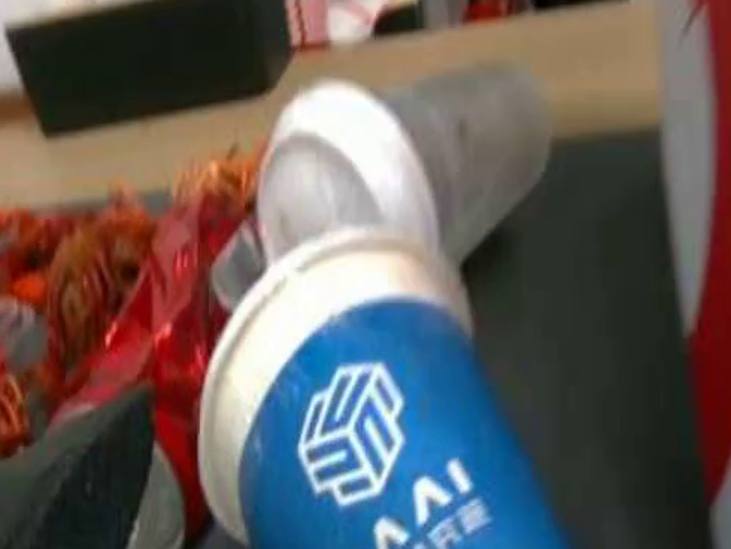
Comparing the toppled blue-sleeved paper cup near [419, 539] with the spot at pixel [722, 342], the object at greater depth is the spot at pixel [722, 342].
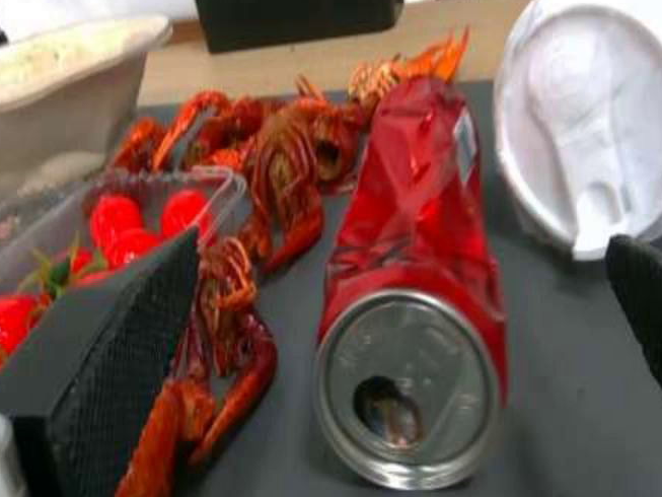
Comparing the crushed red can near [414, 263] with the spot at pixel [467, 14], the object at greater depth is the spot at pixel [467, 14].
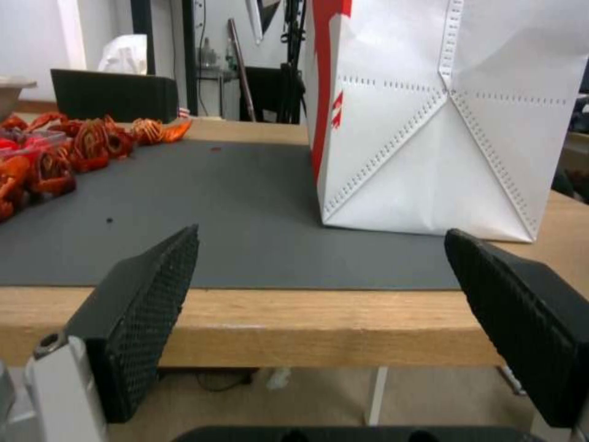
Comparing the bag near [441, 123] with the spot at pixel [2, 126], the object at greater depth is the spot at pixel [2, 126].
